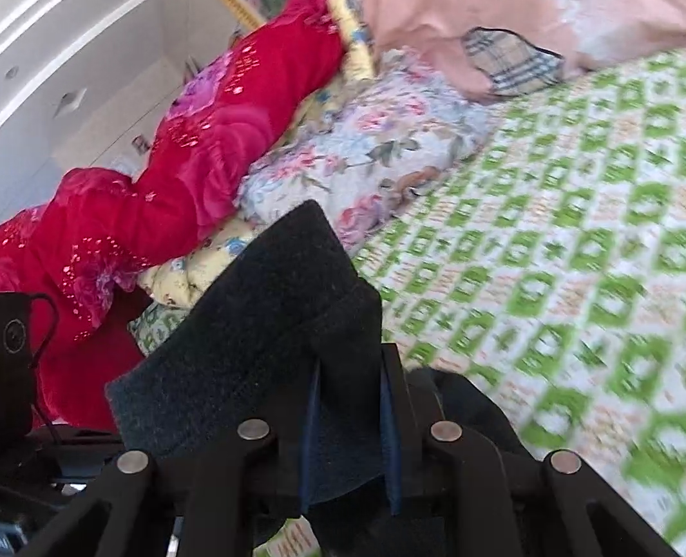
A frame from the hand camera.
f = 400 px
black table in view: False.
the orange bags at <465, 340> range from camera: No orange bags visible.
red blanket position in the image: <196, 163>
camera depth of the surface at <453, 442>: 7.7 cm.
